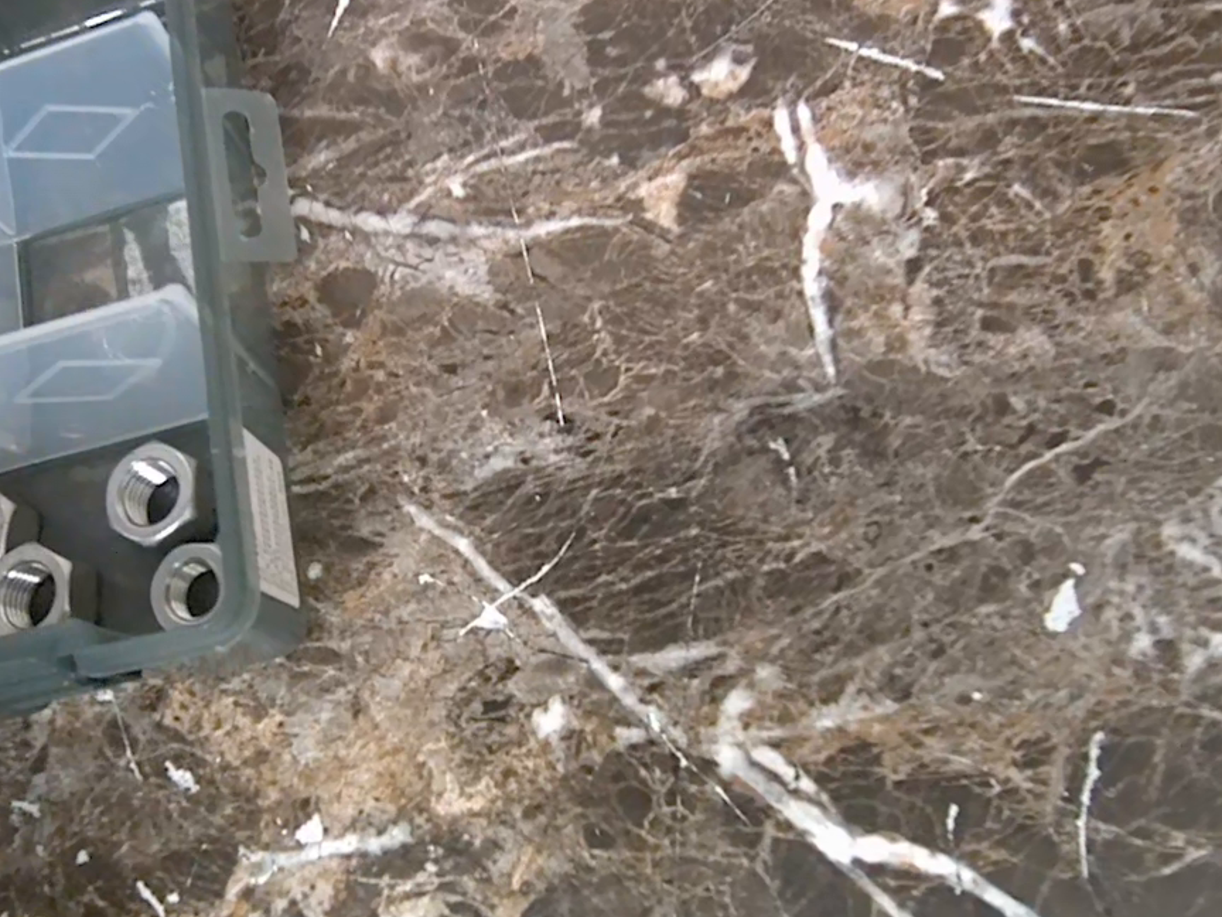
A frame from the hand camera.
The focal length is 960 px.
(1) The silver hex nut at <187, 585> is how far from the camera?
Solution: ~9.2 in.
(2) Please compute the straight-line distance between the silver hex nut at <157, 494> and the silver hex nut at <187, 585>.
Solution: ~1.1 in.
